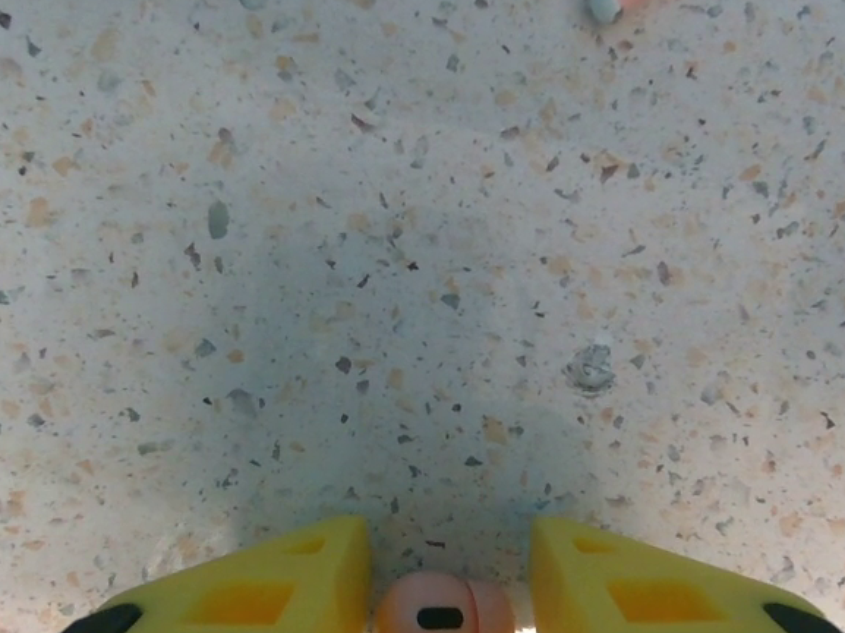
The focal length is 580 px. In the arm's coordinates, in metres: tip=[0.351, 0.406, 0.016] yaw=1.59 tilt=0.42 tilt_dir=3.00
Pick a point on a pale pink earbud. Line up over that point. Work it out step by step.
Pale pink earbud: pixel (444, 627)
Going straight down, the gripper lands at: (446, 540)
Gap right in the image ≈ -0.001 m
Gap up in the image ≈ -0.010 m
Image right, in the arm's axes = (cos(yaw), sin(yaw)) = (cos(1.59), sin(1.59)) = (-0.019, 1.000)
Image up, in the arm's axes = (-sin(yaw), cos(yaw)) = (-1.000, -0.019)
Move = gap right × image right + gap up × image up = -0.001 × (-0.019, 1.000) + (-0.010) × (-1.000, -0.019) = (0.010, -0.001) m
Target = tip + move = (0.351, 0.406) + (0.010, -0.001) = (0.361, 0.405) m
Distance to move = √(0.010² + (-0.001)²) = 0.010 m
Lined up already (within 0.02 m)? 0.010 < 0.02, so yes
